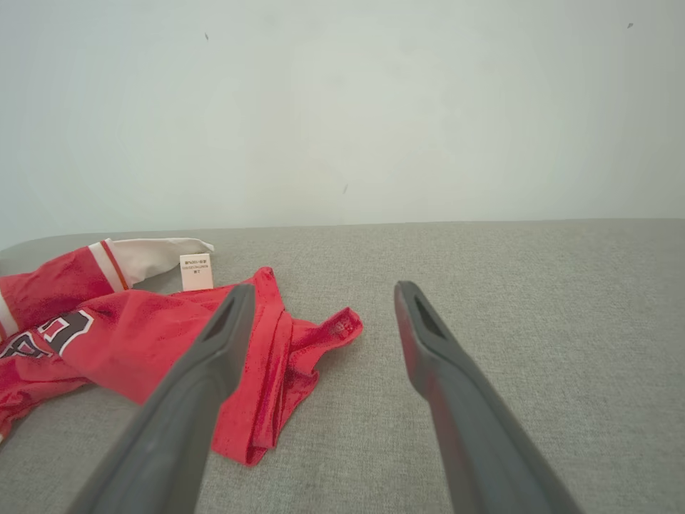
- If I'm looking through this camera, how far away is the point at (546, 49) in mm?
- 461 mm
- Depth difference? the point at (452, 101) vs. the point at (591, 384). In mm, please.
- 309 mm
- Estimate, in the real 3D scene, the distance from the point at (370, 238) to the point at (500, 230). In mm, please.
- 143 mm
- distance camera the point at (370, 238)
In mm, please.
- 397 mm
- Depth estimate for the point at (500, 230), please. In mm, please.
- 388 mm
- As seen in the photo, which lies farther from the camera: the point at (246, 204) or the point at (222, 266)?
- the point at (246, 204)
